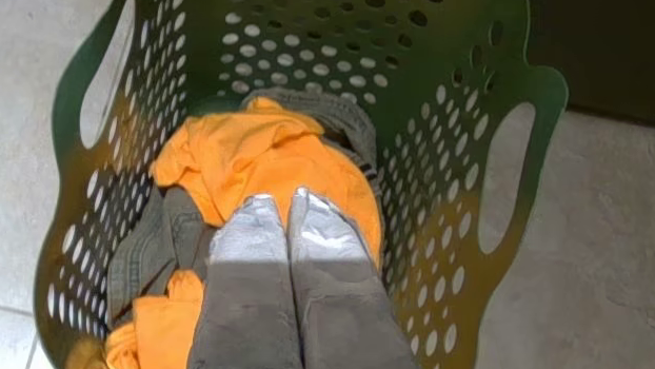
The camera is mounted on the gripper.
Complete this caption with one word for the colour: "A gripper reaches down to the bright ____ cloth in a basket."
Orange
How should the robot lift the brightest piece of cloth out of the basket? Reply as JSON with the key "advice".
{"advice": "Pinch a raised fold firmly and lift slowly straight up, so the cloth doesn't snag on the basket or drag other clothes out."}
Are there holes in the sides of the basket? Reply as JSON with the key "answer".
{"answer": "yes"}
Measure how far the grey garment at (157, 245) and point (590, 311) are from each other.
Roughly 51.1 centimeters
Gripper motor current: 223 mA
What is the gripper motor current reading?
The gripper motor current is 223 mA.
